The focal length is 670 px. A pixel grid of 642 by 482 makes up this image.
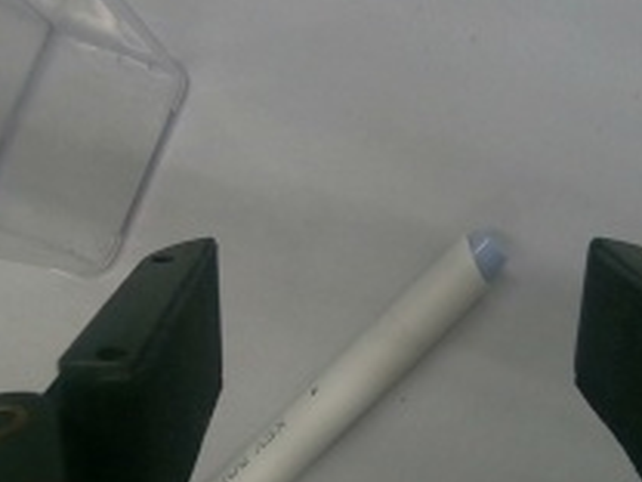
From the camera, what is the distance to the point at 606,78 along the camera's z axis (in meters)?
0.161

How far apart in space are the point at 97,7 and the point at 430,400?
13.6 cm

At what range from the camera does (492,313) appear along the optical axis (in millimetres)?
157

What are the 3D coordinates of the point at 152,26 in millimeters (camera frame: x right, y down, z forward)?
(-45, -58, 181)

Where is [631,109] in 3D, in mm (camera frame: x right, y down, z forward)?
(74, -32, 160)

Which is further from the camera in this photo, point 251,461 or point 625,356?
point 251,461

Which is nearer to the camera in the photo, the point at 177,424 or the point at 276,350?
the point at 177,424

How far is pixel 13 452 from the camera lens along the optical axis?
0.197 feet

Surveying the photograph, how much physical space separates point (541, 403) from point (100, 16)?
0.496 ft

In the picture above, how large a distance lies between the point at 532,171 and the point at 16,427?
0.130 m

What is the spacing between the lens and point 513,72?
0.165 metres

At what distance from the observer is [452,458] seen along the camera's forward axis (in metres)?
0.153

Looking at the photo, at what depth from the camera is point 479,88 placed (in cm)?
16.6

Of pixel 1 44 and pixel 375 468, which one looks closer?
pixel 375 468

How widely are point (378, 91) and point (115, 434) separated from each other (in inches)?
4.81

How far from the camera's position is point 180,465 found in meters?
0.080

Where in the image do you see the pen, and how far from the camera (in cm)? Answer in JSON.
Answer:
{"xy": [356, 384], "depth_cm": 14.8}

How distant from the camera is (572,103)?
16.2 centimetres
